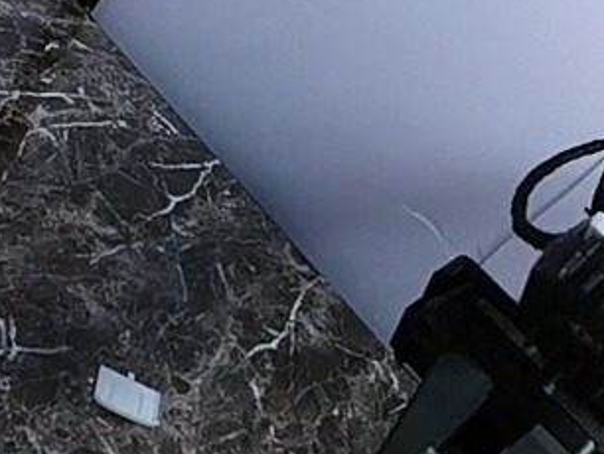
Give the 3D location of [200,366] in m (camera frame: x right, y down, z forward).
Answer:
(-0.081, 0.109, 0.524)

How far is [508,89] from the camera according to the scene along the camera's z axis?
70.2 centimetres

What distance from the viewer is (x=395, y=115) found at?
75.5 centimetres

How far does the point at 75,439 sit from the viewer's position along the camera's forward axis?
15.70 inches

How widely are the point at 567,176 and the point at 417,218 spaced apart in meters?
0.179

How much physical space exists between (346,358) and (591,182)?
321mm

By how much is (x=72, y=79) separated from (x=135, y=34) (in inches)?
8.82

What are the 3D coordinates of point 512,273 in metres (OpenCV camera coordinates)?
(0.239, 0.051, 0.745)

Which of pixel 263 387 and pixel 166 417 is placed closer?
pixel 166 417

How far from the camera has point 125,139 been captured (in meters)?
0.667

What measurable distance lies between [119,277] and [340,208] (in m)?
0.338

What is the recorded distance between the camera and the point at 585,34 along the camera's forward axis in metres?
0.657

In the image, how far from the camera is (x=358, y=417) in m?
0.623

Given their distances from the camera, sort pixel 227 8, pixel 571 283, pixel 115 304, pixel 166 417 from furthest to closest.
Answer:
1. pixel 227 8
2. pixel 115 304
3. pixel 166 417
4. pixel 571 283

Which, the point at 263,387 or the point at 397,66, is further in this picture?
the point at 397,66

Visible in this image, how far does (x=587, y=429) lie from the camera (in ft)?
0.624

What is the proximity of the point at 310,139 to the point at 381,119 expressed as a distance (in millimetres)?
90

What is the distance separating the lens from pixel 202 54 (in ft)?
2.731

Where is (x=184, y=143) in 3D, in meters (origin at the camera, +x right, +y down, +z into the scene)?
(-0.129, -0.093, 0.740)

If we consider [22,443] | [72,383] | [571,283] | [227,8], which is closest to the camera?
[571,283]

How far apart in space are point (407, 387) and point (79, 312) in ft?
1.282

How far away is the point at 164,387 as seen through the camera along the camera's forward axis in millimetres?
482
